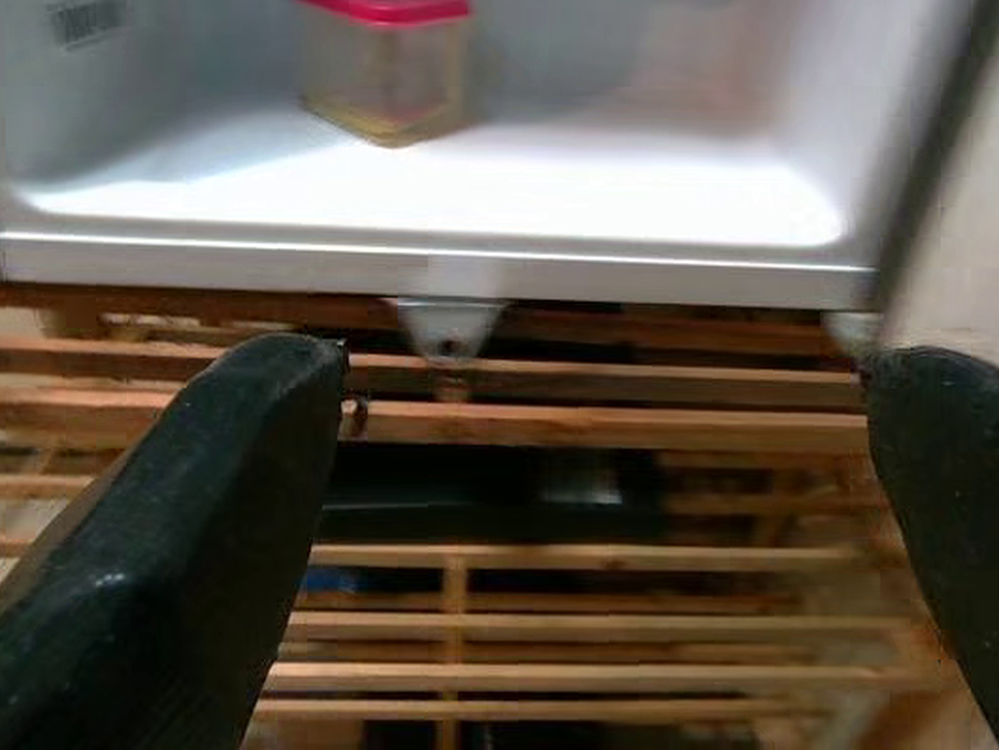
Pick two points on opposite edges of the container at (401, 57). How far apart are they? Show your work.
True size: about 8.2 cm
Edges: (302, 57), (466, 57)
Apparent size = 466 - 302 = 164 px
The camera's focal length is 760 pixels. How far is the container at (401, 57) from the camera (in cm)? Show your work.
Depth = focal length * true size / apparent size = 760 * 8.2 / 164 = 38.0 cm
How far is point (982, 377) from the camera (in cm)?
7.8
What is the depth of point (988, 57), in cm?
26.2
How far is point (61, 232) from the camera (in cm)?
30.6
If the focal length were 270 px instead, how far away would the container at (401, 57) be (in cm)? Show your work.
Depth = focal length * true size / apparent size = 270 * 8.2 / 164 = 13.5 cm
